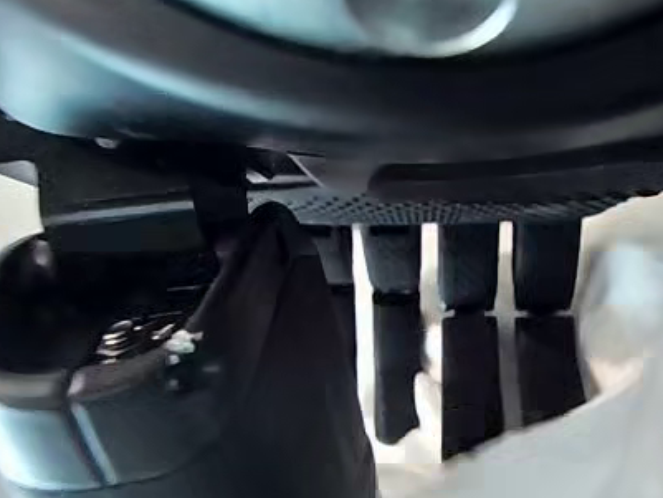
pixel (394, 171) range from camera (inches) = 2.6
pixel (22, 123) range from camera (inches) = 2.7
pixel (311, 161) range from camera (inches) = 2.4
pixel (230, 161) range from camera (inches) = 2.6
